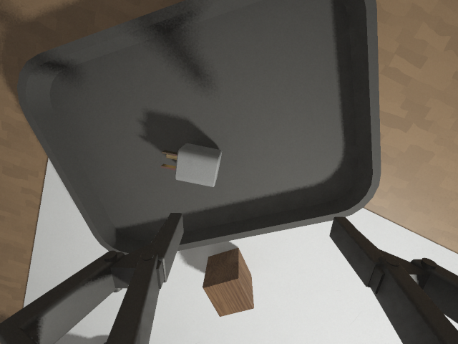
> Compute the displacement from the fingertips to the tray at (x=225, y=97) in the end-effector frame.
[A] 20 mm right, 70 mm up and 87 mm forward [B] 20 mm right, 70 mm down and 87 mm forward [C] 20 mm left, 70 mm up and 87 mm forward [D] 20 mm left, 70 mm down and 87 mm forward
C
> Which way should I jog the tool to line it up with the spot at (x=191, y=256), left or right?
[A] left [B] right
A
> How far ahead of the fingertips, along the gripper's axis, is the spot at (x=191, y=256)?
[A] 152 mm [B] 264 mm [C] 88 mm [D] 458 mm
C
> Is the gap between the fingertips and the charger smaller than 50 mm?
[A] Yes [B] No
B
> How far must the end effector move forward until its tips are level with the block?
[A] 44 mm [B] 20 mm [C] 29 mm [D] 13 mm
A
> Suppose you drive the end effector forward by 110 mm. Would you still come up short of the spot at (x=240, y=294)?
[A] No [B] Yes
A
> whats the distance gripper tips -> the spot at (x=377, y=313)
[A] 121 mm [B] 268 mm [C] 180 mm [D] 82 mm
B
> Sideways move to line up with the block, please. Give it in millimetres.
17 mm left.
